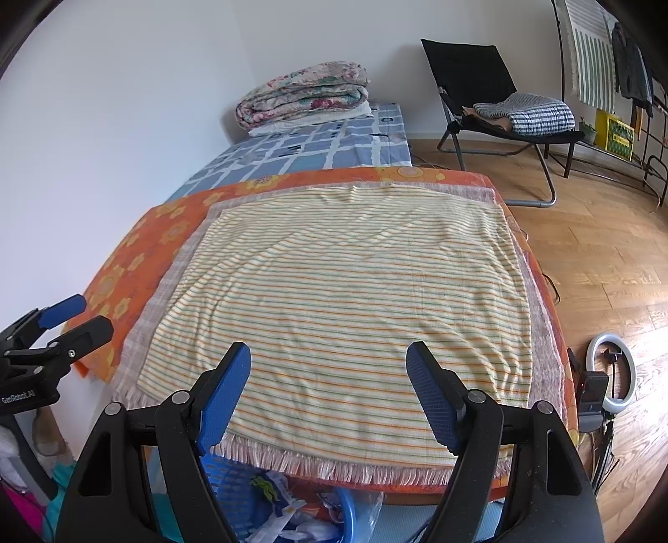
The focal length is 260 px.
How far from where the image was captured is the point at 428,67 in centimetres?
118.1

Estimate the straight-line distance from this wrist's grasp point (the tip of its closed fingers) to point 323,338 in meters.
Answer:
0.17

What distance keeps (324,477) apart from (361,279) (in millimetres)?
249

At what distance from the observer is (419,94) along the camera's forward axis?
1336 mm

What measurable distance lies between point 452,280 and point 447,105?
107.4cm

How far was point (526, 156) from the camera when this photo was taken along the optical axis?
119.7cm

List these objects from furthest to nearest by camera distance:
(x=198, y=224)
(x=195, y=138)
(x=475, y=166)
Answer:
(x=475, y=166), (x=195, y=138), (x=198, y=224)

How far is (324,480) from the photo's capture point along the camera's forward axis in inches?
7.57

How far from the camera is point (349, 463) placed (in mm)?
200

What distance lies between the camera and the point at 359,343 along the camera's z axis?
284 mm

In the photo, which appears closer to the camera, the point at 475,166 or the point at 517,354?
the point at 517,354

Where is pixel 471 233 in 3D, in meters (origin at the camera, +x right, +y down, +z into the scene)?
(0.233, -0.072, 0.368)

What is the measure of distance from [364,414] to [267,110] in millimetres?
1441

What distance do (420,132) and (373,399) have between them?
1.86 m

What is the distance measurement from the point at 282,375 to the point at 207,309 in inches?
6.71

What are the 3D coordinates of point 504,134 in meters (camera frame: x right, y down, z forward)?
(0.631, -0.513, 0.654)

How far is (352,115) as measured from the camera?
3.756ft

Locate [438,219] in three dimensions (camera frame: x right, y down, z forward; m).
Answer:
(0.187, -0.099, 0.401)

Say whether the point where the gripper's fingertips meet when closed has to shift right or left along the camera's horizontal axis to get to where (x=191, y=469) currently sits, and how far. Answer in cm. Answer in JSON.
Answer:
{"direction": "left", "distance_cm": 3.6}

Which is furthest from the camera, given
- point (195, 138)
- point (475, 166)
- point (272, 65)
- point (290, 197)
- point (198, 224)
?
point (272, 65)

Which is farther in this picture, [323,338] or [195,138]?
[195,138]

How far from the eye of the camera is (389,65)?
1241 millimetres

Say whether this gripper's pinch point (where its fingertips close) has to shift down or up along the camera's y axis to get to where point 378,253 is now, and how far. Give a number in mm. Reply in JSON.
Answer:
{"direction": "up", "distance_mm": 72}

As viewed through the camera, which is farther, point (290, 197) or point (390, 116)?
point (390, 116)

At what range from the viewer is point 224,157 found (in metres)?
1.14

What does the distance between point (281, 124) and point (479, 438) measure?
1.48m

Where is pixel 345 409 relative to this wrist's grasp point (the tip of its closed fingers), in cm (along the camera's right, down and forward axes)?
(1.6, 9.7, 10.7)
